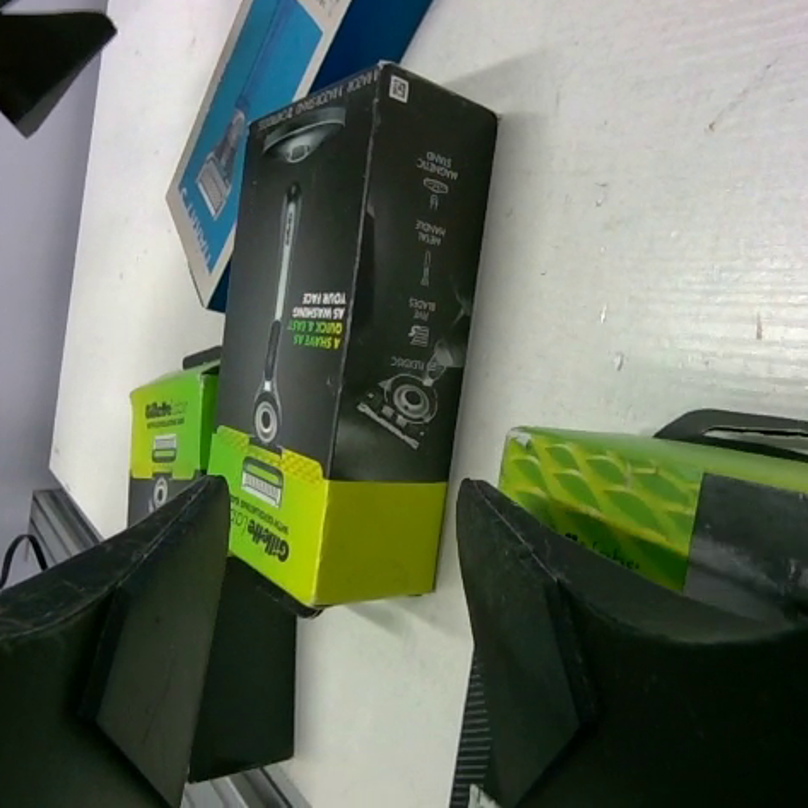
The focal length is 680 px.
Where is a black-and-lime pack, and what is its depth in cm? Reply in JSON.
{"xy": [368, 176], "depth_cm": 21.5}
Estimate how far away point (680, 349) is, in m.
0.181
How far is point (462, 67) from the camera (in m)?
0.261
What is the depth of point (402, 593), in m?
0.239
